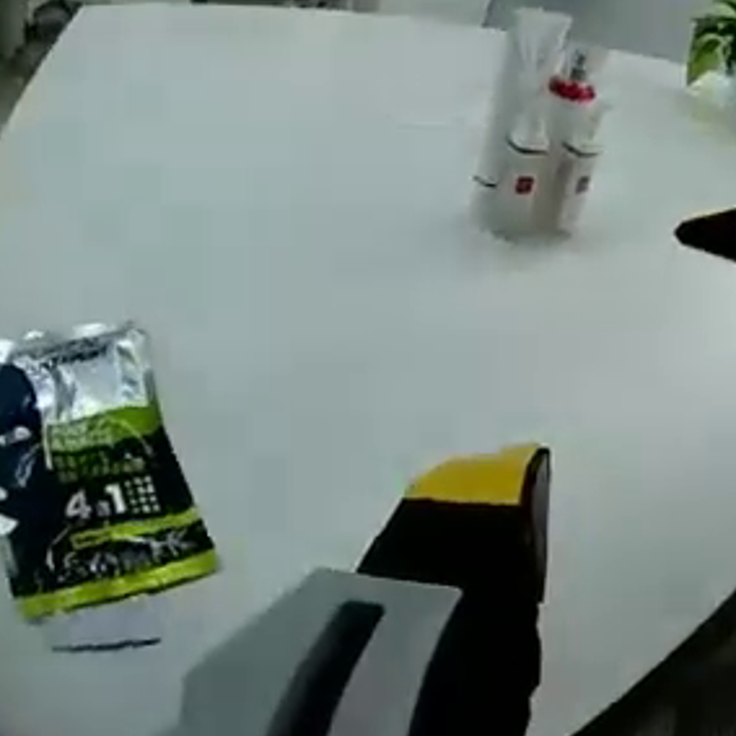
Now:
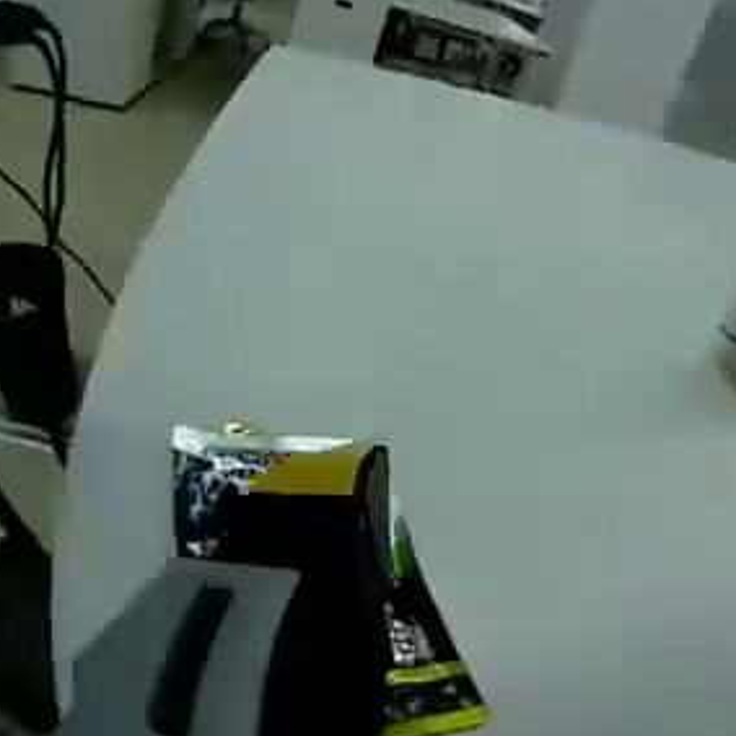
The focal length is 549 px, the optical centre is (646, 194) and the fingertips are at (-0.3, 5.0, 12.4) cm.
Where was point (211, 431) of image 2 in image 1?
[15, 340]
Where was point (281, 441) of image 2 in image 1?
[68, 335]
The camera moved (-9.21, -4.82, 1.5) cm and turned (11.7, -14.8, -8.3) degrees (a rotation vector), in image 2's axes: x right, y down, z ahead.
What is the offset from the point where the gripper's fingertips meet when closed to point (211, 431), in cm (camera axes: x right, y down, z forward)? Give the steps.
In image 1: (15, 340)
Lens distortion: too large to triangulate
Depth ≈ 18.6 cm
Right of the camera ≈ -21.3 cm
Down from the camera ≈ 11.6 cm
Offset = (right, down, depth) - fingertips = (-21.3, 11.6, 18.6) - (-0.3, 5.0, 12.4) = (-21.0, 6.6, 6.2) cm
Between the fingers? no
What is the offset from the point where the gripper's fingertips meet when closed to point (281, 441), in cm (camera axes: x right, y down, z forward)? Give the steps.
In image 1: (68, 335)
Lens distortion: too large to triangulate
Depth ≈ 20.6 cm
Right of the camera ≈ -18.0 cm
Down from the camera ≈ 12.2 cm
Offset = (right, down, depth) - fingertips = (-18.0, 12.2, 20.6) - (-0.3, 5.0, 12.4) = (-17.7, 7.2, 8.2) cm
Between the fingers? no
